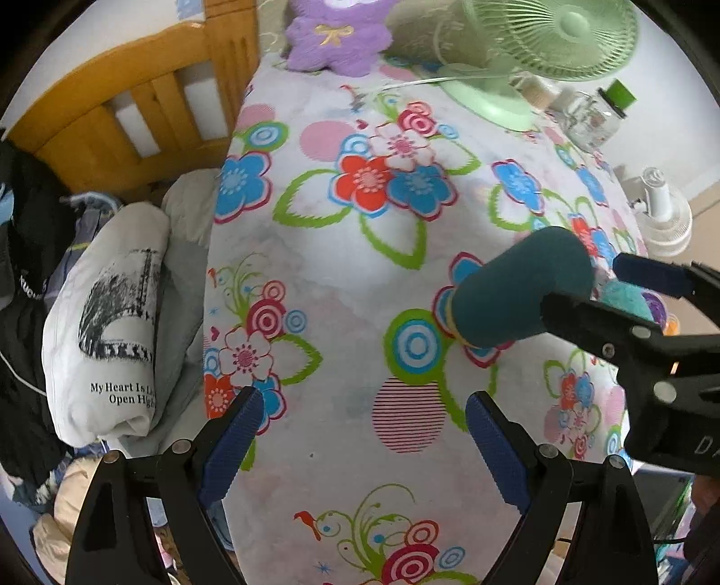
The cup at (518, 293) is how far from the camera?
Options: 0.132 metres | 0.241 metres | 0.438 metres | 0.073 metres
0.132 metres
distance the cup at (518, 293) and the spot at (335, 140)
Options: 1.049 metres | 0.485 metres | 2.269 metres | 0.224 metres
0.224 metres
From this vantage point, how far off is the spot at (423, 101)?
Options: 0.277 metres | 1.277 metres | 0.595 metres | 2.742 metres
0.277 metres
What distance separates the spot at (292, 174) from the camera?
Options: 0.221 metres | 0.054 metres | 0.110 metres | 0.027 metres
0.221 metres
